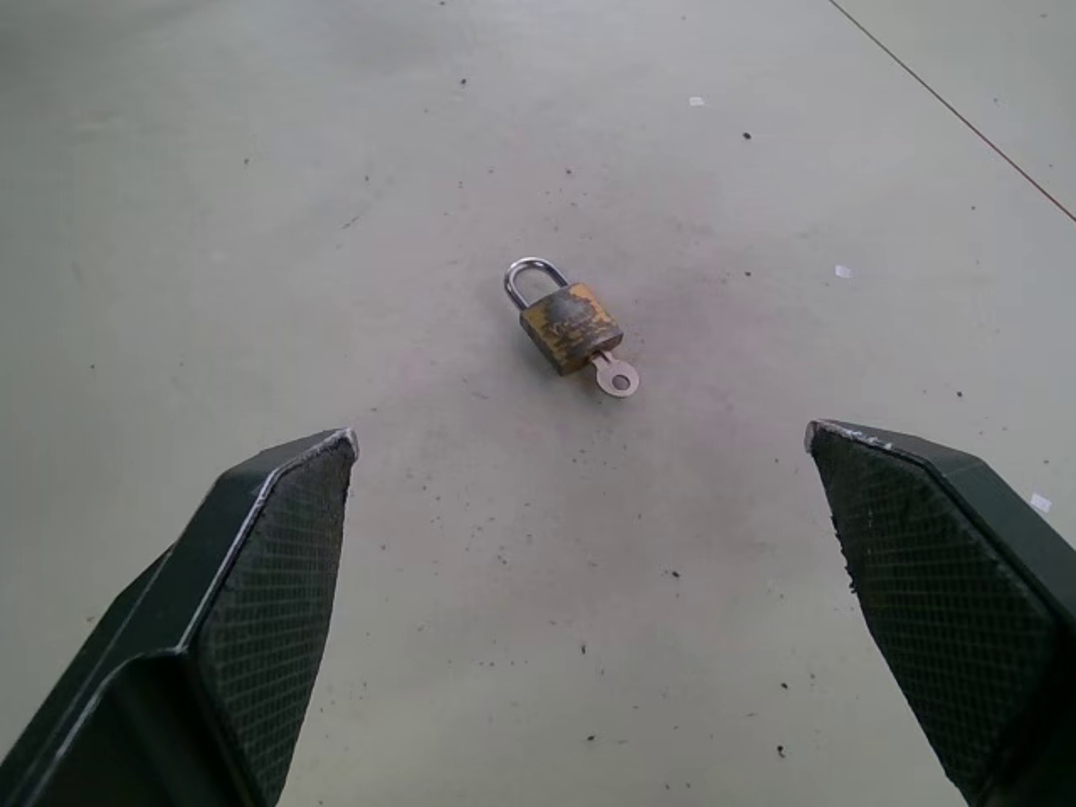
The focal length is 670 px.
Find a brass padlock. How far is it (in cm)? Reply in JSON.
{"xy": [569, 327], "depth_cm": 20.0}
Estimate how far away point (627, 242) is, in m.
0.228
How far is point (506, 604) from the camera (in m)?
0.167
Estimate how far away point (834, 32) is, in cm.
28.2
